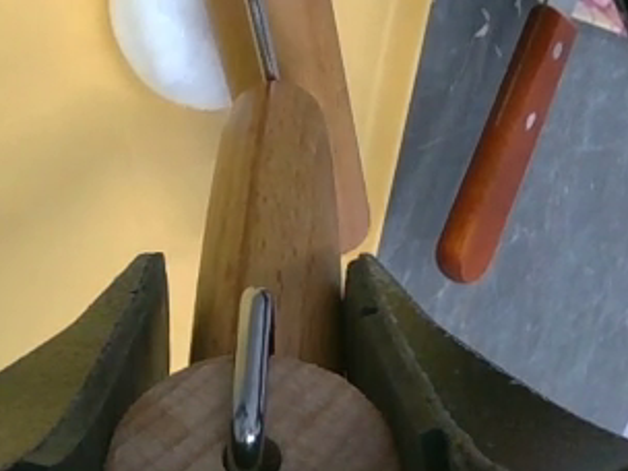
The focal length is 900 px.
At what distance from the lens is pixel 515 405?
88 millimetres

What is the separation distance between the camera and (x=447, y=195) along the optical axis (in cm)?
39.5

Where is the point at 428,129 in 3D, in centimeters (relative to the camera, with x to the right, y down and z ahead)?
(4.6, -4.4, 36.4)

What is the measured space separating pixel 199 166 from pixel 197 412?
197 millimetres

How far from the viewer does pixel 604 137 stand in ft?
1.573

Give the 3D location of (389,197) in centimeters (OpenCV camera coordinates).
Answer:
(3.0, -1.6, 36.1)

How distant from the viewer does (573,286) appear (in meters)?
0.529

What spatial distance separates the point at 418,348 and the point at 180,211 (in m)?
0.192

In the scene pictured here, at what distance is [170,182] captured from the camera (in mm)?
278

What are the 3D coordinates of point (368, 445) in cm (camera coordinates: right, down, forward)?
(0.5, 2.1, 9.1)

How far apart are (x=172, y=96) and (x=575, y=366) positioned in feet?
1.379

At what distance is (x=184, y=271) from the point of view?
0.297m

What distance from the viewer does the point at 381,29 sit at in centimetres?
31.3

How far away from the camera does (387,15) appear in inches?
12.28

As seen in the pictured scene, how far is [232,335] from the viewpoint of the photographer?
0.123m

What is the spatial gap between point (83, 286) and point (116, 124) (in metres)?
0.052
